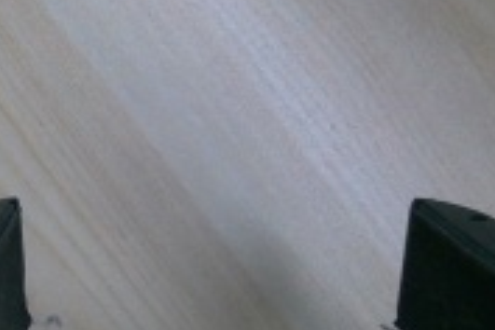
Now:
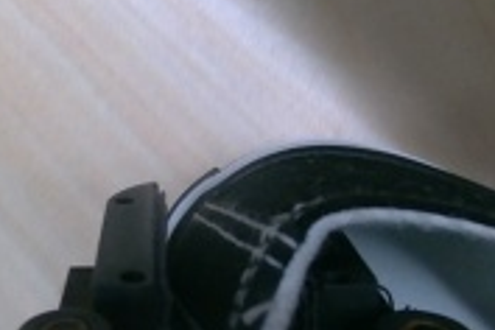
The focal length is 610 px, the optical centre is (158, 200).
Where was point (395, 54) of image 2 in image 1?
out of view
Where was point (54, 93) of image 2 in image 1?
out of view
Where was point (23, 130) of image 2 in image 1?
out of view
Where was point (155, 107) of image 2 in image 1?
out of view
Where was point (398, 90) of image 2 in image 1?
out of view
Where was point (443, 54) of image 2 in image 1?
out of view
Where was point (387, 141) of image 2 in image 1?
out of view
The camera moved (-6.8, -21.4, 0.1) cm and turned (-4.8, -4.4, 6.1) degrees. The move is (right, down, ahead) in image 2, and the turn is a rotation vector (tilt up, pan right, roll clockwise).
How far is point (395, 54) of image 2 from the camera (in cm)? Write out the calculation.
In image 1: out of view, so can't triangulate
Depth ≈ 14.0 cm
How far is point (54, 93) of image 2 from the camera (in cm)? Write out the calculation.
In image 1: out of view, so can't triangulate
Depth ≈ 14.7 cm
